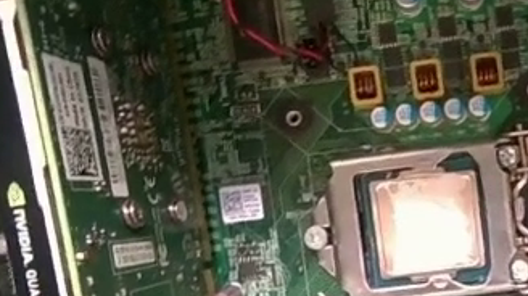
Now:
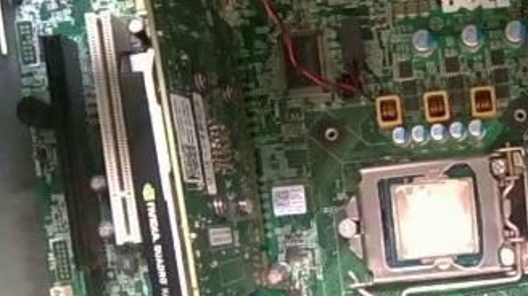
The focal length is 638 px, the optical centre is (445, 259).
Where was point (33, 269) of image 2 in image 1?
out of view
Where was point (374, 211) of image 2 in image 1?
[349, 215]
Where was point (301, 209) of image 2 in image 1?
[258, 215]
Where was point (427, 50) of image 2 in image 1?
[414, 7]
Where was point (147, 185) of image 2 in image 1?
[13, 186]
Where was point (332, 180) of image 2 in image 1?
[296, 177]
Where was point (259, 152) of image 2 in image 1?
[203, 141]
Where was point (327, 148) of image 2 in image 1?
[289, 136]
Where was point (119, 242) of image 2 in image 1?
hidden
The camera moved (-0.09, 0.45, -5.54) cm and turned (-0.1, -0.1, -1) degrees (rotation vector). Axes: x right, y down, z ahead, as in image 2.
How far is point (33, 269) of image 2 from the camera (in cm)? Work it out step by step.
Match in image 1: out of view, so can't triangulate
Estimated depth ≈ 24.9 cm
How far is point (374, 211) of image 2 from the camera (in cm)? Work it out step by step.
Match in image 1: (349, 215)
Lens distortion: small
With the camera's turn undone = (349, 215) rotated by (0.1, 0.1, 1) degrees = (351, 212)
Disparity in x = 351 − 374 = -23 px
Pixels from centre = 351 − 445 = -94 px
Depth = (focal length × move right − pixels from centre × move ahead) / disparity = (638 × (-0.09) − (-94) × (-5.54)) / (-23) = (-57.42 − 520.76) / (-23) = -578.18 / (-23) = 25.1 cm
